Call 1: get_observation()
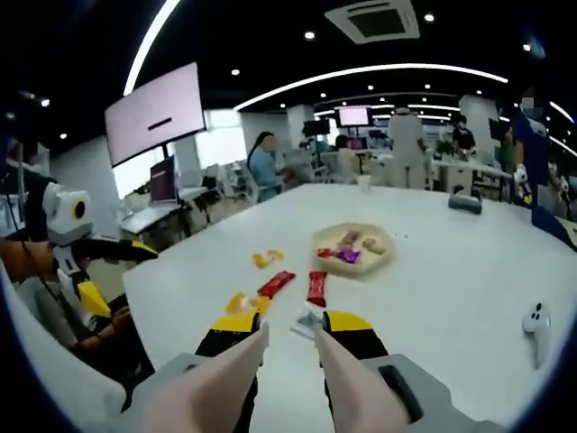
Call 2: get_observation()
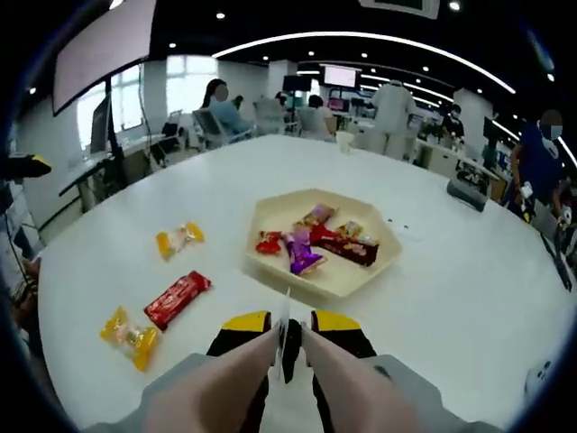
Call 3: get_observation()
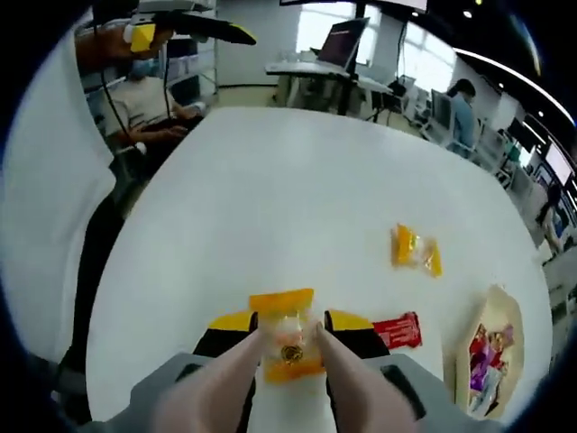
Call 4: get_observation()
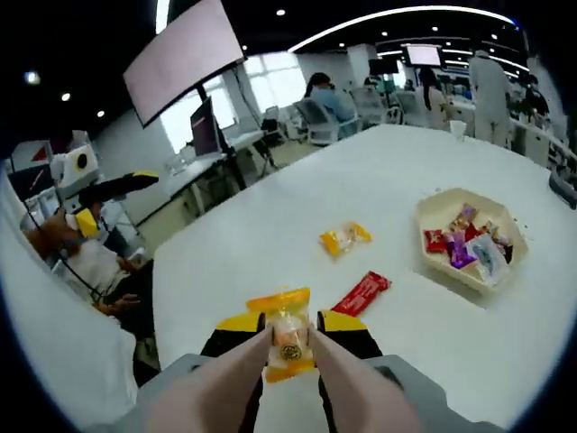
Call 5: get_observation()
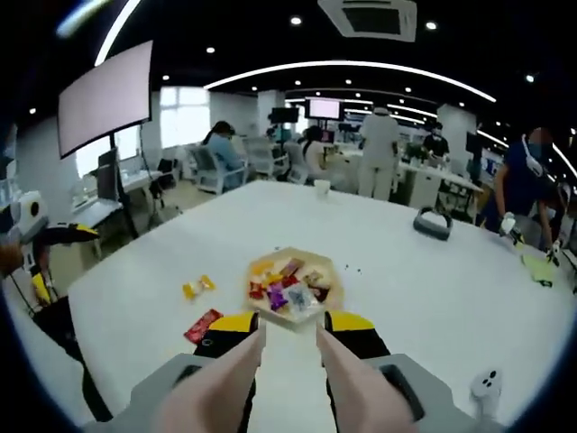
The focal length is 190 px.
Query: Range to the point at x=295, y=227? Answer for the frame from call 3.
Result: Measured from the camera, the point at x=295, y=227 is 19.9 centimetres away.
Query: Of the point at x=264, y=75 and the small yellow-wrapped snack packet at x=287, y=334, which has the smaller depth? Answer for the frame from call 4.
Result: Of the point at x=264, y=75 and the small yellow-wrapped snack packet at x=287, y=334, nearest the camera position is the small yellow-wrapped snack packet at x=287, y=334.
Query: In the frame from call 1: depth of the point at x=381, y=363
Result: Measured from the camera, the point at x=381, y=363 is 5.2 centimetres away.
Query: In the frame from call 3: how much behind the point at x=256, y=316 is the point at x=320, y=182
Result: The point at x=320, y=182 is farther from the camera than the point at x=256, y=316 by 15.1 centimetres.
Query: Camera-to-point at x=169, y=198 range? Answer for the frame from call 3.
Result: The distance from the camera to the point at x=169, y=198 is 20.8 centimetres.
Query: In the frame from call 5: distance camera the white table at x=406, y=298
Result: In camera coordinates, the white table at x=406, y=298 has a depth of 35.5 centimetres.
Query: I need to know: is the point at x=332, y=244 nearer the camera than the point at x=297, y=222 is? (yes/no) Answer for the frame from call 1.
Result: yes
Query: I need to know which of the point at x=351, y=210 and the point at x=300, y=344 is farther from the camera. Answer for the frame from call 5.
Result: Out of the point at x=351, y=210 and the point at x=300, y=344, the one further from the camera is the point at x=351, y=210.
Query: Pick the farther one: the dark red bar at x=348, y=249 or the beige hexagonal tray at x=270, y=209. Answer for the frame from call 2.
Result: From the camera's viewpoint, the farther of the dark red bar at x=348, y=249 and the beige hexagonal tray at x=270, y=209 is the beige hexagonal tray.
